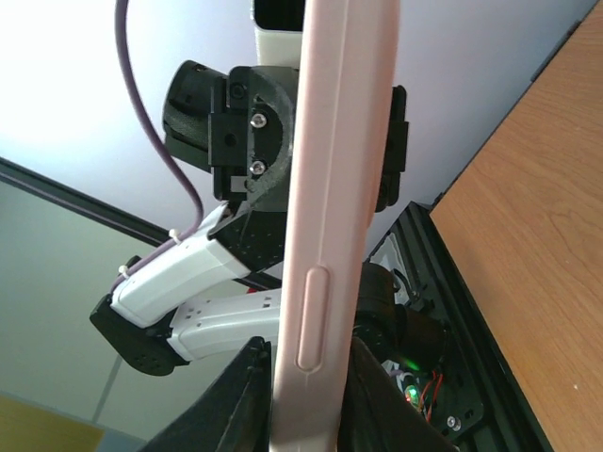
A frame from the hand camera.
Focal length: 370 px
[INFO] measured fingertip distance to the case at (339, 187) (centimetres): 5.1
